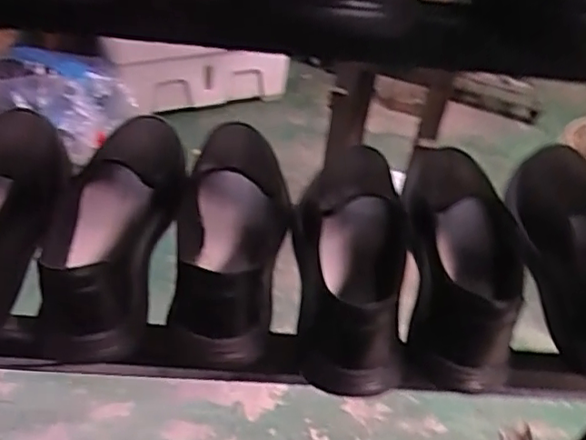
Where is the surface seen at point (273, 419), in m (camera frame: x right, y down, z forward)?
(-0.039, 0.408, 1.215)

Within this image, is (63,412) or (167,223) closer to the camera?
(167,223)

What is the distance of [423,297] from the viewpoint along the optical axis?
20.51 inches

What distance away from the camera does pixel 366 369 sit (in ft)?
1.486

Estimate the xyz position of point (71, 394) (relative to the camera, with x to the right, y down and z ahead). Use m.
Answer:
(-0.441, 0.346, 1.180)

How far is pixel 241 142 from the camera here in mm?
606

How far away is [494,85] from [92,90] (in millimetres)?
1275

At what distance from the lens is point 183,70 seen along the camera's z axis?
6.019 feet

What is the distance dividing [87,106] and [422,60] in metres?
1.426

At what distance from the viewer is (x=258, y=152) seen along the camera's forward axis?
0.619m

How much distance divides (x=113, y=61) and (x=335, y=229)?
4.128 ft

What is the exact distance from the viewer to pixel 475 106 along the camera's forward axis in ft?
6.823

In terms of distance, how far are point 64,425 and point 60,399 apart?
0.051m

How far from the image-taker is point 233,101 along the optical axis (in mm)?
2009

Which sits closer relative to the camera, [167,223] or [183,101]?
[167,223]

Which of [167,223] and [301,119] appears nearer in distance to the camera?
[167,223]

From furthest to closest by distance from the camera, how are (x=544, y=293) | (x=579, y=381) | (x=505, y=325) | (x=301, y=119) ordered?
(x=301, y=119) > (x=544, y=293) > (x=579, y=381) > (x=505, y=325)

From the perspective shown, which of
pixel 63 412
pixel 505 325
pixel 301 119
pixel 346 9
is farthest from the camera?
pixel 301 119

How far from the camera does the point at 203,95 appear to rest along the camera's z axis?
1970 mm

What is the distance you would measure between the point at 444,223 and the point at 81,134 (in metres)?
1.197

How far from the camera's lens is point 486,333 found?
457 millimetres

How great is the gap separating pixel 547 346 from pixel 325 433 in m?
0.767

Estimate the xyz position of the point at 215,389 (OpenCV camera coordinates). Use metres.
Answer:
(-0.160, 0.352, 1.232)
